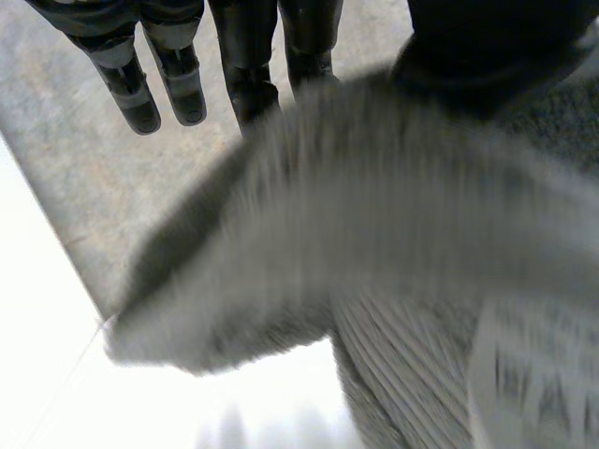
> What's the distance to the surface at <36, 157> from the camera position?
~558 millimetres
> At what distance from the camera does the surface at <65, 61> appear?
~538 millimetres
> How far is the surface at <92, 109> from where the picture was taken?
~562 millimetres
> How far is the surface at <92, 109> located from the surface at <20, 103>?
~96 millimetres
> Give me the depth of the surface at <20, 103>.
~538 millimetres
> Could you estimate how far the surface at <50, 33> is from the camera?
~528 millimetres
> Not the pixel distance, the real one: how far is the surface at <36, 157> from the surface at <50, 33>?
~182 millimetres
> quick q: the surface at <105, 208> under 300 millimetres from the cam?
No
